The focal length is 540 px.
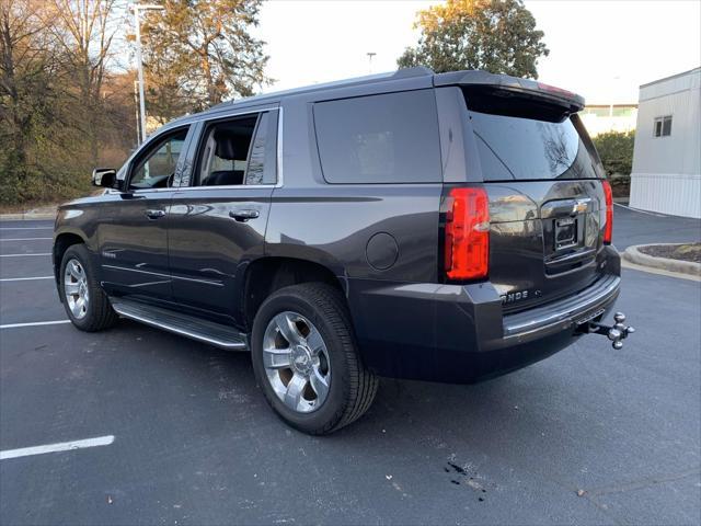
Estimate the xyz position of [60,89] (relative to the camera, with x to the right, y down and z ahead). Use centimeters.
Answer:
(-1057, -633, 1983)

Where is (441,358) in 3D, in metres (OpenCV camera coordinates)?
(0.44, 0.47, 2.64)

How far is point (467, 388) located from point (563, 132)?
187 centimetres

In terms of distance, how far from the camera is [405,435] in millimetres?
3242

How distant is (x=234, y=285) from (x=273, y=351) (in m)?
0.51

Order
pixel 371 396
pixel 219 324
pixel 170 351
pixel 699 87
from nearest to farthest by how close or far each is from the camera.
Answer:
pixel 371 396
pixel 219 324
pixel 170 351
pixel 699 87

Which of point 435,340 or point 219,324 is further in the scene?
point 219,324

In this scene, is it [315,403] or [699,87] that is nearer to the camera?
[315,403]

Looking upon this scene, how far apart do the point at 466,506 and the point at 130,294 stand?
3309 mm

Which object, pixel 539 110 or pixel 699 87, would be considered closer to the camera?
pixel 539 110

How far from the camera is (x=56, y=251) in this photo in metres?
5.58

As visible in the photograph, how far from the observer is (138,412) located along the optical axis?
3547 millimetres

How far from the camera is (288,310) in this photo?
125 inches

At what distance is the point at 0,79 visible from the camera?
61.3 feet

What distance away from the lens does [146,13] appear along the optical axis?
30.3 metres

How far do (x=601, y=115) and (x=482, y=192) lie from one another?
52.0 m

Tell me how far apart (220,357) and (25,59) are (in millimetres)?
19728

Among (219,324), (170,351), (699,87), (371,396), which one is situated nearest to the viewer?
(371,396)

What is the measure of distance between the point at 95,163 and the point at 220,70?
1220 cm

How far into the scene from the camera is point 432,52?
24047 millimetres

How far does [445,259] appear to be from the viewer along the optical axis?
253 cm

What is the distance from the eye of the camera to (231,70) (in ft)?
105

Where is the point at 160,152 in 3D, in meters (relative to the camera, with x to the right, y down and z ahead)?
(-1.64, -0.95, 4.69)
